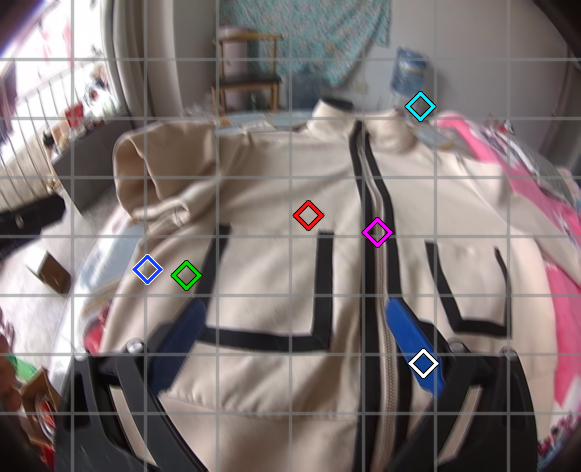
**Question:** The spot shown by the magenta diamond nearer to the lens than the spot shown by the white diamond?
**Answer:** no

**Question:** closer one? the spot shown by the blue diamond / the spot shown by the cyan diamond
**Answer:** the spot shown by the blue diamond

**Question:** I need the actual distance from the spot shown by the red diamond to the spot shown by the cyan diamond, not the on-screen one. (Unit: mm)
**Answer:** 1731 mm

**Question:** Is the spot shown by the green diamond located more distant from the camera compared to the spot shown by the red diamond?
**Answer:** no

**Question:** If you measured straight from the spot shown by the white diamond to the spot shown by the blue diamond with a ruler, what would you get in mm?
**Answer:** 216 mm

